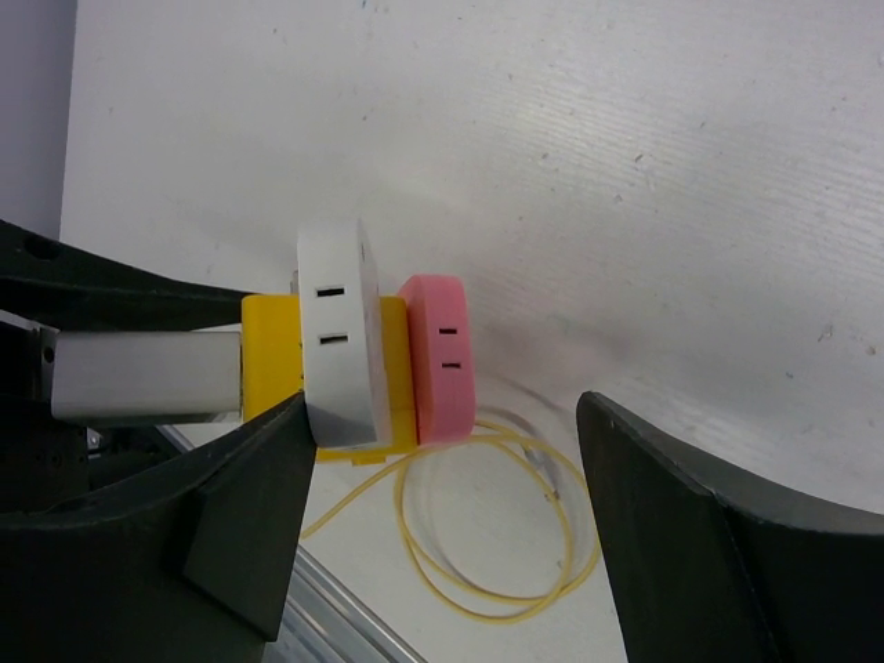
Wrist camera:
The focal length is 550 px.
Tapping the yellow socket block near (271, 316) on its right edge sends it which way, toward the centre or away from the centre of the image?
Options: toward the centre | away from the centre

away from the centre

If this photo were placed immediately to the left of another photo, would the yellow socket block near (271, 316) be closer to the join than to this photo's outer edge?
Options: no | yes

no

